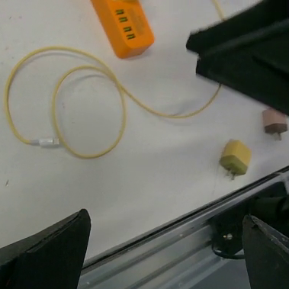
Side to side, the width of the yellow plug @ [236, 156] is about 5 centimeters.
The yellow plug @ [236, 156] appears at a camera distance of 48 centimeters.
